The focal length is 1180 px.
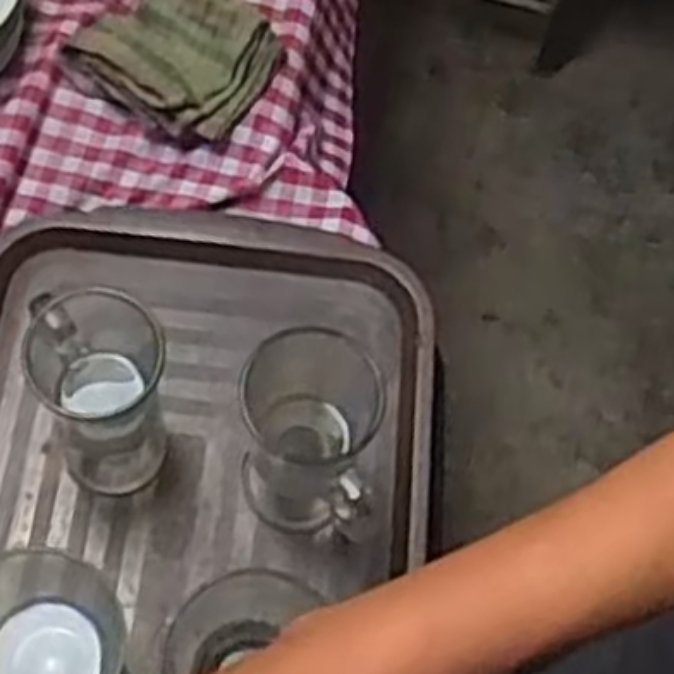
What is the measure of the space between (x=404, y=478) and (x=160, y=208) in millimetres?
249

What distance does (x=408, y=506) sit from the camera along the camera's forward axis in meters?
0.743

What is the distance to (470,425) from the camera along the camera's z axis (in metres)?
1.621

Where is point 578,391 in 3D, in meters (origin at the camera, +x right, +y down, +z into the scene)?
(0.324, 0.070, 1.652)

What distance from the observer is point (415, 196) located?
5.830ft

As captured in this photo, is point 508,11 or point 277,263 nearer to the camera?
point 277,263

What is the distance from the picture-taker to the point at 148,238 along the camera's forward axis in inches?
31.74

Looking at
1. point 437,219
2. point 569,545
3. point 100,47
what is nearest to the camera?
point 569,545

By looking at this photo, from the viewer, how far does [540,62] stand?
1.860 meters

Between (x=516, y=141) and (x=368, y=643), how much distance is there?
1483 mm

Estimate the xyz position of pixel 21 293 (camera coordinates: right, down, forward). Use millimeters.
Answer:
(-213, -29, 784)

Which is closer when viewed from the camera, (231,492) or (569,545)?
(569,545)

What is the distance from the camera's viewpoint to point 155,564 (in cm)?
73.0

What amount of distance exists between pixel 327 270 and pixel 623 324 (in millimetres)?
982

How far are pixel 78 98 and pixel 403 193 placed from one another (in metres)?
0.996

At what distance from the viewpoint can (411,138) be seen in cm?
179.8

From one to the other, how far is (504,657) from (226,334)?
39.6cm

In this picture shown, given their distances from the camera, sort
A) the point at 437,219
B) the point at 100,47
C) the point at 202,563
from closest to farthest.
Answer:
the point at 202,563, the point at 100,47, the point at 437,219

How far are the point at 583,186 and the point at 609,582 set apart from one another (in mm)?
1435

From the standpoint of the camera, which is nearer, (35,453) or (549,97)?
(35,453)

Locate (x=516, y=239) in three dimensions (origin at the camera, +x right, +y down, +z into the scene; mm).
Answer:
(262, -144, 1759)

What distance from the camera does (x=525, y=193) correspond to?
5.910 ft

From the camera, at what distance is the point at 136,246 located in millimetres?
804
